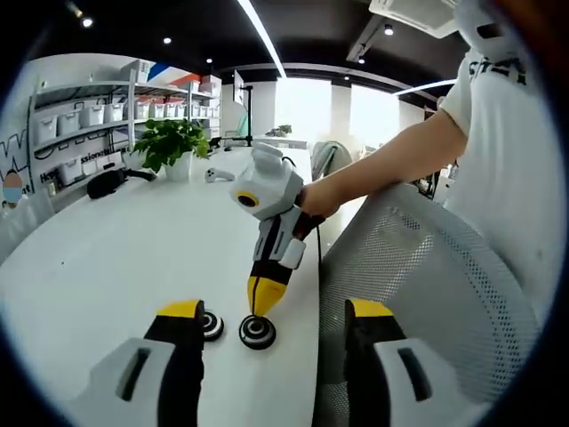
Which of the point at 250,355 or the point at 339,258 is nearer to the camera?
the point at 250,355

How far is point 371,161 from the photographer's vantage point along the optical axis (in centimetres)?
24.3

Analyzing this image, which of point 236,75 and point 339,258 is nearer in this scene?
point 339,258

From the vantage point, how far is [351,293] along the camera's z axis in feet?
0.821

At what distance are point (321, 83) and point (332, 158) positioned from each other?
17.432 feet

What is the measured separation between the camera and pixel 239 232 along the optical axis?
411 millimetres

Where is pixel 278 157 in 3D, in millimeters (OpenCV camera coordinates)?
(-2, -67, 205)

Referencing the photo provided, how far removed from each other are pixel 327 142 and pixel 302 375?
0.925m

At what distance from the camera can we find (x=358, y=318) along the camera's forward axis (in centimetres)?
8.1

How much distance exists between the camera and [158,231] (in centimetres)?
38.7

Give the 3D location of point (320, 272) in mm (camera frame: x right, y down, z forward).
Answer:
(74, 104, 332)

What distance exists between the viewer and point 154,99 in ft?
7.717

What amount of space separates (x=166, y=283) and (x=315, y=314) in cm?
23.9

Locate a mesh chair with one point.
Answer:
[418, 285]

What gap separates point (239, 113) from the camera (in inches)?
190.73

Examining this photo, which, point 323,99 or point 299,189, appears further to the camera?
point 323,99

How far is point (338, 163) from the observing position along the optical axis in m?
0.838

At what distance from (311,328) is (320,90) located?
6.005 meters
